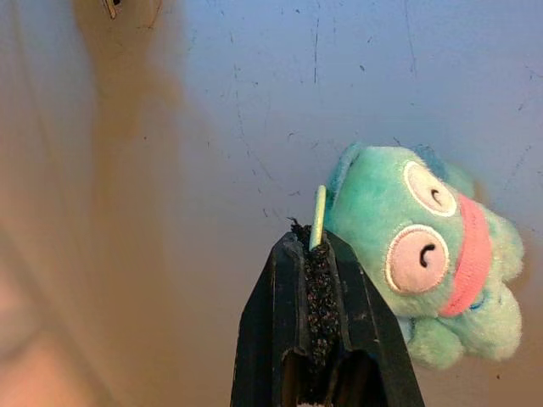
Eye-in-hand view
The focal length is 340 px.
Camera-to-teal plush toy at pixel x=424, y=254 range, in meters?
approximately 0.107m
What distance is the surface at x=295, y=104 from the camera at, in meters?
approximately 0.191m
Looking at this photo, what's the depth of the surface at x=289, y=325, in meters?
approximately 0.071m
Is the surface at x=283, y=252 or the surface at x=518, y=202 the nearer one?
the surface at x=283, y=252
